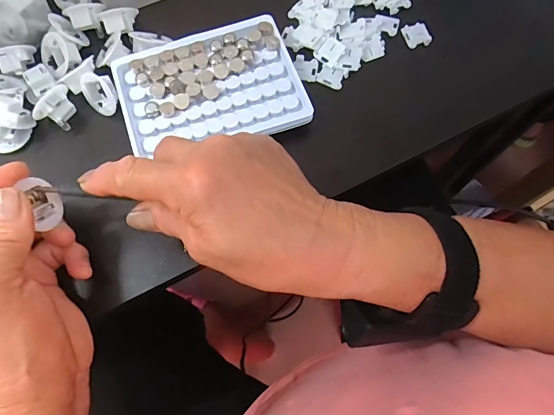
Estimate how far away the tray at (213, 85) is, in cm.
30.8
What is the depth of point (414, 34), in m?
0.33
